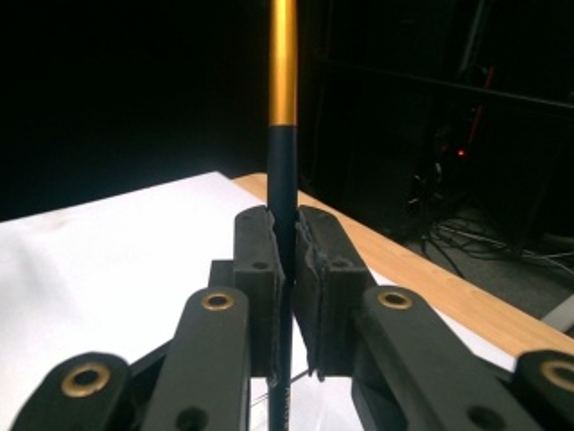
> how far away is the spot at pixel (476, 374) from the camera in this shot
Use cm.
5 cm.
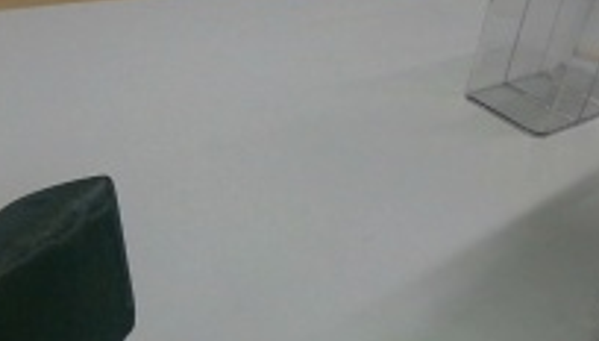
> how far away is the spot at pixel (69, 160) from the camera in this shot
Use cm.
28 cm.
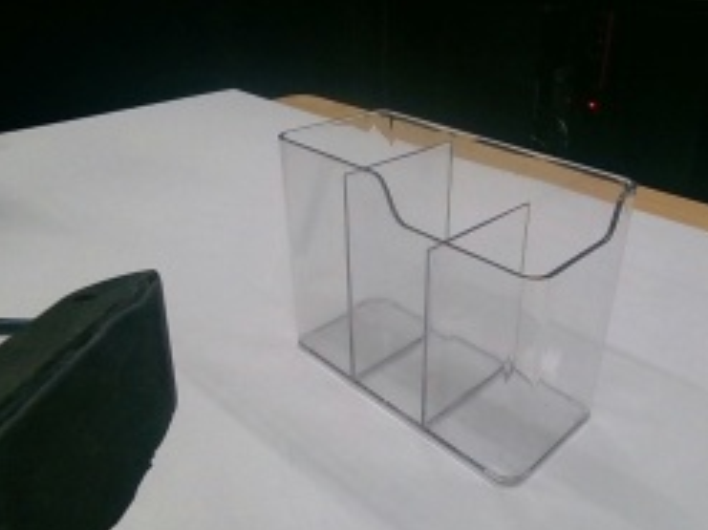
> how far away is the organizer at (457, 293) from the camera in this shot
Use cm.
20 cm.
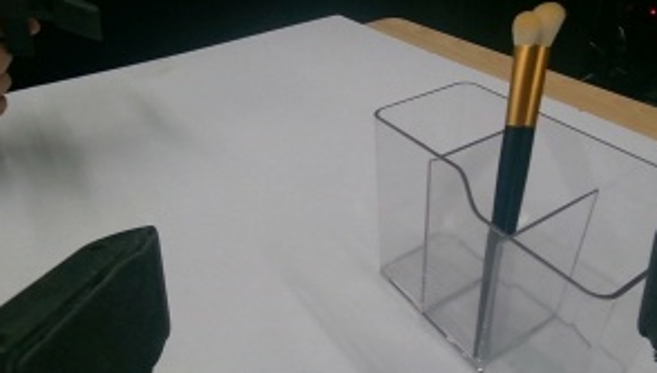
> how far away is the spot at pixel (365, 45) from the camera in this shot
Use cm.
60 cm.
